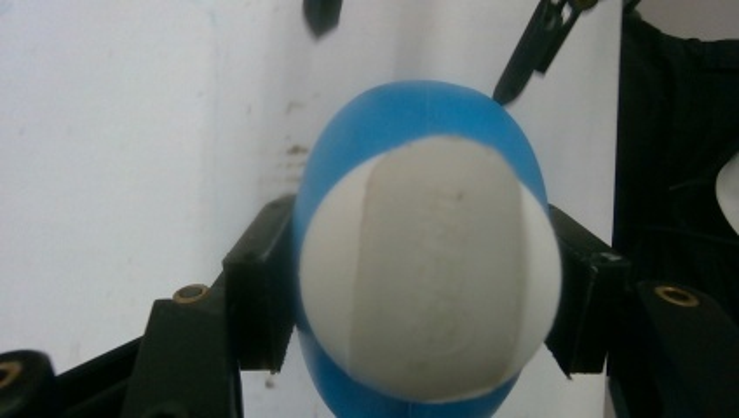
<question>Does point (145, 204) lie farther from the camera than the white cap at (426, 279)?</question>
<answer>yes</answer>
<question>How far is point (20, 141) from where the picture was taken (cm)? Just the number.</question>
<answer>28.7</answer>
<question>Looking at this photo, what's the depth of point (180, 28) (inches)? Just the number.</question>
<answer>11.1</answer>
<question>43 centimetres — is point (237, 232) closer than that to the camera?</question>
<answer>yes</answer>
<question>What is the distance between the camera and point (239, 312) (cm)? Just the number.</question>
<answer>7.6</answer>
